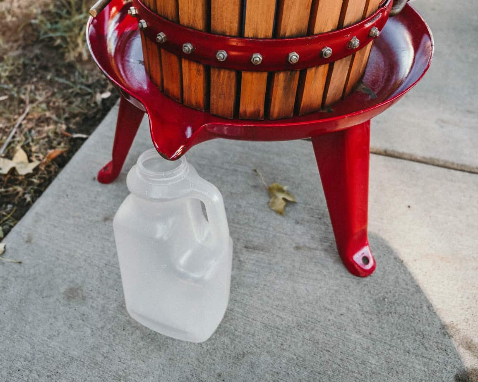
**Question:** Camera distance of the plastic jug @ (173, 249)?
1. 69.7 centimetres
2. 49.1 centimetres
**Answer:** 1

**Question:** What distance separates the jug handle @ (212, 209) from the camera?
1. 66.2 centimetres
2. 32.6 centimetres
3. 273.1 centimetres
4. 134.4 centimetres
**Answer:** 1

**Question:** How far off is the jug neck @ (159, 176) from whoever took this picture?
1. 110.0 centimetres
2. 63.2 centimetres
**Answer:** 2

